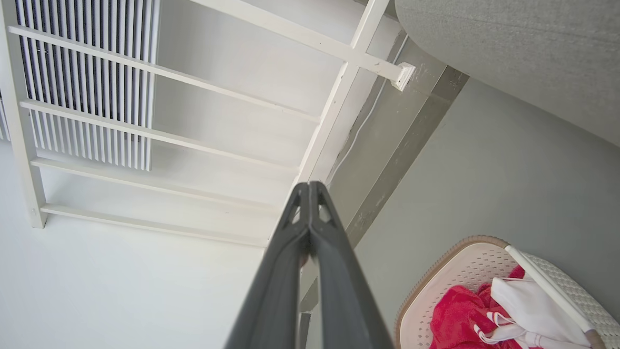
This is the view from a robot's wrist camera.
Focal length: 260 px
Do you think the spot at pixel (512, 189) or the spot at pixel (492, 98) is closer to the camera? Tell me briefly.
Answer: The spot at pixel (512, 189) is in front.
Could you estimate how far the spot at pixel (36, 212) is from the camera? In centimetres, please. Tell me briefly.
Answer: The camera is 81.1 centimetres from the spot at pixel (36, 212).
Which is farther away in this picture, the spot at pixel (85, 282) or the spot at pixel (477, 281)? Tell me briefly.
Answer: The spot at pixel (85, 282) is farther.
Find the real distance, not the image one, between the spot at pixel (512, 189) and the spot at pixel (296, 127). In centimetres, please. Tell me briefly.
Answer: Just about 75.0 centimetres.
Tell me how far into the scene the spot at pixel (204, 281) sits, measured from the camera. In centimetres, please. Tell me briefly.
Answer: Maybe 100.9 centimetres.
